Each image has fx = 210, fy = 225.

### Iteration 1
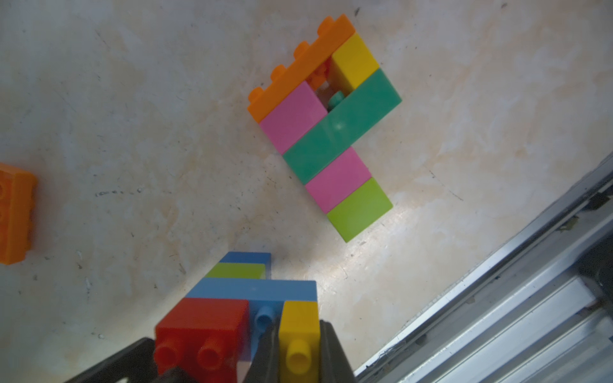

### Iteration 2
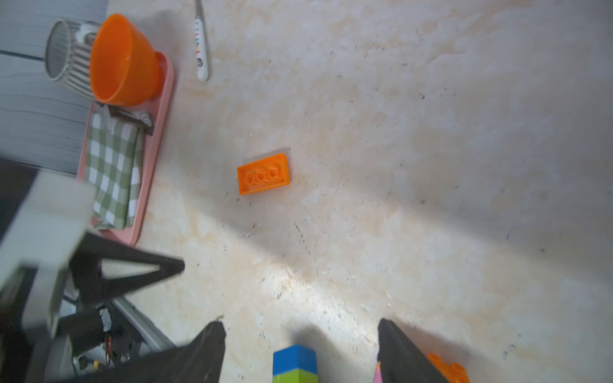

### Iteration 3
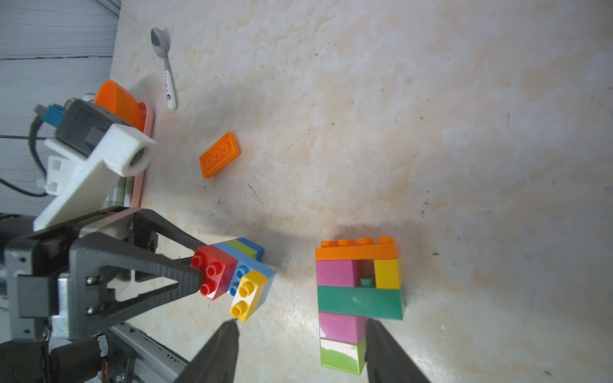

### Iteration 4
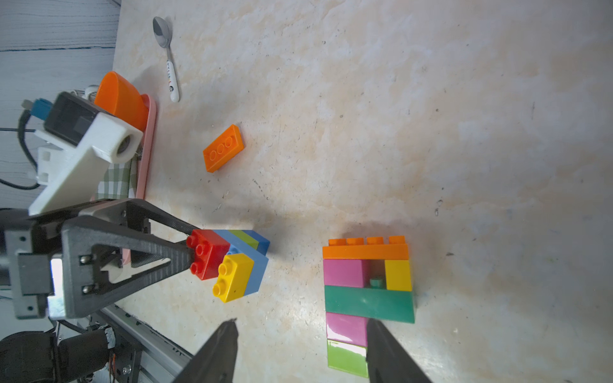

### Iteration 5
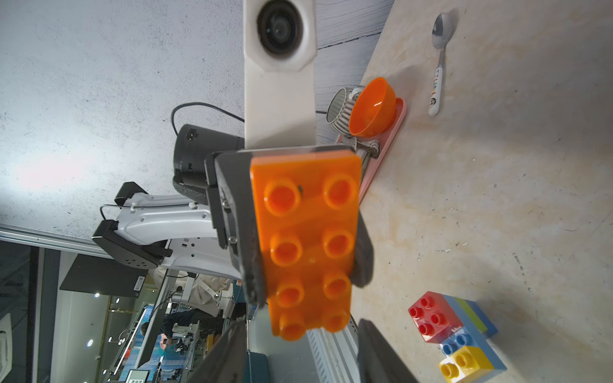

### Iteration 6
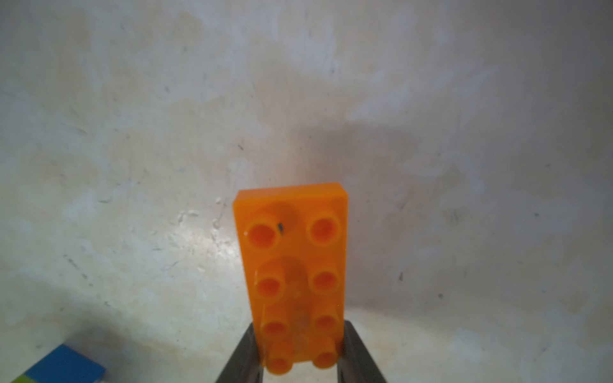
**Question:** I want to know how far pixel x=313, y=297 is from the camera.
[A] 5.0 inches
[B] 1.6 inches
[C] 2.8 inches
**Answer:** [C]

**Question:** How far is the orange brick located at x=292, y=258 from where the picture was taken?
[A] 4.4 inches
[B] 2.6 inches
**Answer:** [B]

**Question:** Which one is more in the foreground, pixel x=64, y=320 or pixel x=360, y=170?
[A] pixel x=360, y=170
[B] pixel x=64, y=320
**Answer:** [A]

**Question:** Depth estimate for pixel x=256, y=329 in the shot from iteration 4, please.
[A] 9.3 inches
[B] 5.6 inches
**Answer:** [A]

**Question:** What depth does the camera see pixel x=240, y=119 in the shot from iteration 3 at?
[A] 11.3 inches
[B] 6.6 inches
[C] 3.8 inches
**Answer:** [A]

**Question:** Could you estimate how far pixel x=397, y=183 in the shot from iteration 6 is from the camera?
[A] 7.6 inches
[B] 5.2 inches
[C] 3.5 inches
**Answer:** [C]

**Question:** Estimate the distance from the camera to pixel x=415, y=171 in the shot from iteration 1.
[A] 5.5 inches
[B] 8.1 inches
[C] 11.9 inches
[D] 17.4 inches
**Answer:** [A]

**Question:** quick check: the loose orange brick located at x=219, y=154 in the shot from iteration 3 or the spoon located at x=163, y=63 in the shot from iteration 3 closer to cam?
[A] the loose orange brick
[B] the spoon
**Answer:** [A]

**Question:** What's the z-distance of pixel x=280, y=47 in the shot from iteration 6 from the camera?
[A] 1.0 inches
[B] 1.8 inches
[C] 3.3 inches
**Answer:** [C]

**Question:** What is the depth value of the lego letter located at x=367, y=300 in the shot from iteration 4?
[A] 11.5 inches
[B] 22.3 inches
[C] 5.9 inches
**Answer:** [C]

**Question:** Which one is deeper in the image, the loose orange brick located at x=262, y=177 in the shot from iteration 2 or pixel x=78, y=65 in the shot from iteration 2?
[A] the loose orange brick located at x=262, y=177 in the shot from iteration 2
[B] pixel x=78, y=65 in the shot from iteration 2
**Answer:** [B]

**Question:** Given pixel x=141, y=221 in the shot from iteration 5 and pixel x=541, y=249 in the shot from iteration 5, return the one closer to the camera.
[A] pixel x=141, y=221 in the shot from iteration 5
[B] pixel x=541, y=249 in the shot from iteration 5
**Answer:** [B]

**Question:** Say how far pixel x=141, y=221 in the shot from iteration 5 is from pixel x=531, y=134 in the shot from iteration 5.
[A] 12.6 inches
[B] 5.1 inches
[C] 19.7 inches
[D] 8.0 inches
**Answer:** [C]

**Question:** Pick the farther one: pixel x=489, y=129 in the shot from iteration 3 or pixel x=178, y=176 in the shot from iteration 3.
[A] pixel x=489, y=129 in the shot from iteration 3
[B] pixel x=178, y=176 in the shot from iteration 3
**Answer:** [B]

